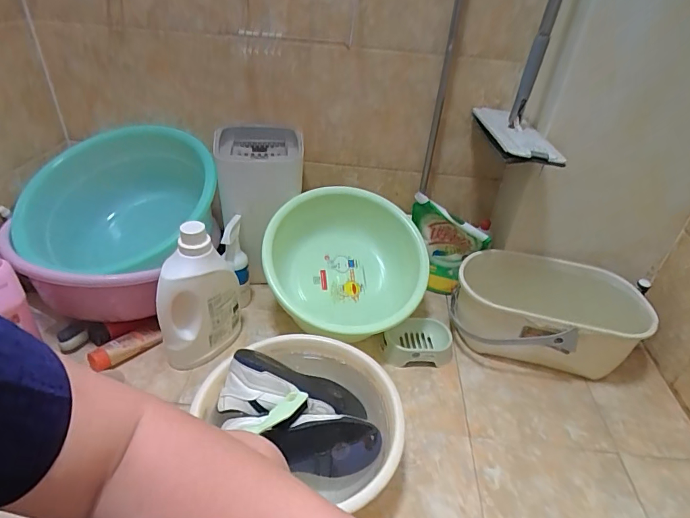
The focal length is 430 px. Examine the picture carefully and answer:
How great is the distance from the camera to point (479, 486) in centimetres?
77.3

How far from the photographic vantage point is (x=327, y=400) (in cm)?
77.3

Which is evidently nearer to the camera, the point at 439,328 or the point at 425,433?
the point at 425,433

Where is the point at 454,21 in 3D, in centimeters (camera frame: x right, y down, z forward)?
(26.7, -57.7, 105.8)

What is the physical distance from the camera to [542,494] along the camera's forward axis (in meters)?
0.760

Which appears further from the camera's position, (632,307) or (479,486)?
(632,307)

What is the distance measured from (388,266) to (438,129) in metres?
0.383

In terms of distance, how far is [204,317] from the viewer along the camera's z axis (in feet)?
2.899

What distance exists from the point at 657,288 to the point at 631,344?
0.208 m

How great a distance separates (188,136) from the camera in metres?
1.031

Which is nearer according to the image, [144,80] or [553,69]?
[553,69]

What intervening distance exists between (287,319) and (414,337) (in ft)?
1.039

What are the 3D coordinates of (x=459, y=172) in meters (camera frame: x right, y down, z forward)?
(0.291, -0.220, 1.103)

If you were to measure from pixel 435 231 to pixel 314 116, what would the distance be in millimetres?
427

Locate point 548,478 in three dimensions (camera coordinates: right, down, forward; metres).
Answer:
(0.369, 0.398, 0.783)

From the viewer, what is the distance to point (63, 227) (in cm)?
98.1

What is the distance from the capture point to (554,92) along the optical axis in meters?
0.906

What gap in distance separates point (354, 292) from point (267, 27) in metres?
0.599

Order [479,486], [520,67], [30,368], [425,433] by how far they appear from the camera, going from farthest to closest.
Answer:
[520,67] > [425,433] > [479,486] > [30,368]

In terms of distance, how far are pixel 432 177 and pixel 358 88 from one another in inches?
11.78

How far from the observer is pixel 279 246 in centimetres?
105.0

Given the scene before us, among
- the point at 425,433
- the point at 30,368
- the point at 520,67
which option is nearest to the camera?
the point at 30,368

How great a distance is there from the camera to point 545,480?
78.1 centimetres
